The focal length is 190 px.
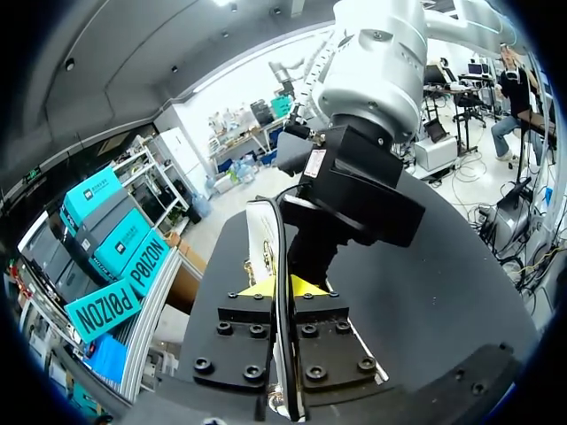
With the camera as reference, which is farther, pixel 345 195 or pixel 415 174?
pixel 415 174

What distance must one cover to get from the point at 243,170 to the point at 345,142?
12.533ft

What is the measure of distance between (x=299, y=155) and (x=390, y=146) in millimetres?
939

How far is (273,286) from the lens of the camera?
102mm

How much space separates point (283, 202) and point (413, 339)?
26.4 cm

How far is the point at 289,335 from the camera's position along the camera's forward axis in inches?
3.02

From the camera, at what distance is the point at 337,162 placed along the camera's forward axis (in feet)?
0.389

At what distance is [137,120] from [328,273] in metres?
5.496

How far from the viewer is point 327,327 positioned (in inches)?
2.78

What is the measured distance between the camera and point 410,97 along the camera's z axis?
0.104 m

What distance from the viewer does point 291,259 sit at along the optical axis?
0.176 m

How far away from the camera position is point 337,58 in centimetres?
12.0

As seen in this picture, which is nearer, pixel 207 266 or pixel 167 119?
pixel 207 266

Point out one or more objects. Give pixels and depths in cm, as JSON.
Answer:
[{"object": "black strap", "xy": [282, 266], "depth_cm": 10.1}]

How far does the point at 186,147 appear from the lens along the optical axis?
13.519 ft

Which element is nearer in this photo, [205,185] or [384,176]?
[384,176]

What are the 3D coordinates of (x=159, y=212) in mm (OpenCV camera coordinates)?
(-2290, 26, 2917)

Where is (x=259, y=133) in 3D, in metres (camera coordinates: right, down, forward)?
(-0.599, -1.926, 4.366)
